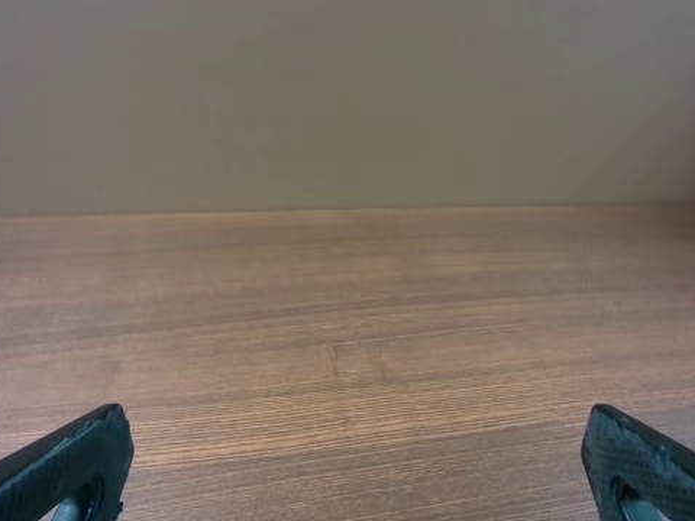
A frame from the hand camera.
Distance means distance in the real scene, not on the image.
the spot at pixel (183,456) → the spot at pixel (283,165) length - 381 millimetres
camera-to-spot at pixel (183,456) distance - 288 millimetres
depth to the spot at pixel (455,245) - 553 millimetres
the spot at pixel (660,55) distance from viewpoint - 595 millimetres
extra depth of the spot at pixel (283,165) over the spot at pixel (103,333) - 200 millimetres
